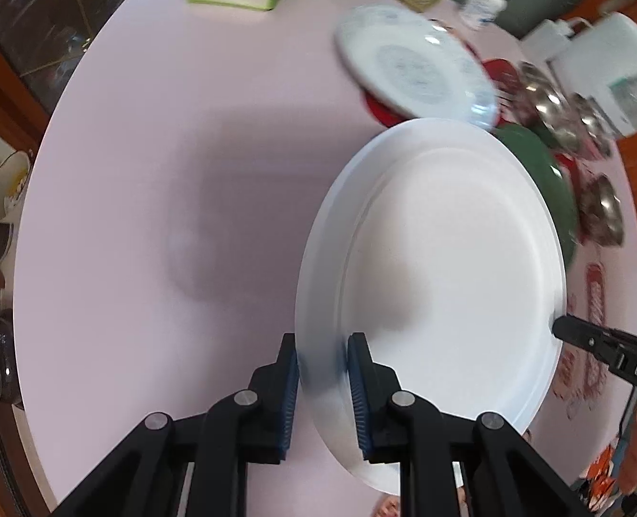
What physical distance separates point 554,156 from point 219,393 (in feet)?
1.472

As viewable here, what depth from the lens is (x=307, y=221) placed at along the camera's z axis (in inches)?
8.02

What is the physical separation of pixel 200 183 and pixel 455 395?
215 mm

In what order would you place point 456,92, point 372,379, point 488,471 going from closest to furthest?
point 488,471
point 372,379
point 456,92

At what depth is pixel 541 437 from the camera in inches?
9.36

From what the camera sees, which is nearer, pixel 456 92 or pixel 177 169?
pixel 177 169

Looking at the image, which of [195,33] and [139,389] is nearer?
[139,389]

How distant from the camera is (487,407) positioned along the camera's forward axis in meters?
0.150

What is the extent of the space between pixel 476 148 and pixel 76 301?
279mm

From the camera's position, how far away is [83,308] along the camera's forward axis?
0.510 feet

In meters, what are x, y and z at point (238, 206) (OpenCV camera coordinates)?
(-0.054, -0.036, 0.193)

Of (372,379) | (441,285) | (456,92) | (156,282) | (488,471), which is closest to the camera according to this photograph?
(488,471)

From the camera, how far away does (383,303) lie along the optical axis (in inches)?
5.29

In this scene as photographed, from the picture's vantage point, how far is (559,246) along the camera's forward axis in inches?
6.97

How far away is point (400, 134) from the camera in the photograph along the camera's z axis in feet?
0.431

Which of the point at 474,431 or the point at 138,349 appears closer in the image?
the point at 474,431

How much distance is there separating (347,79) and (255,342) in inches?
9.26

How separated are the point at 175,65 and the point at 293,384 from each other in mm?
266

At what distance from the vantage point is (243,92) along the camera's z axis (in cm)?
20.7

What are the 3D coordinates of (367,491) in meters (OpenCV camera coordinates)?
(0.040, 0.190, 0.182)

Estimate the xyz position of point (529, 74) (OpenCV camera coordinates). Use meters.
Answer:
(0.288, -0.257, 0.264)

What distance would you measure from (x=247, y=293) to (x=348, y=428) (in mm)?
107

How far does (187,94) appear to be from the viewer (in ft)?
0.642
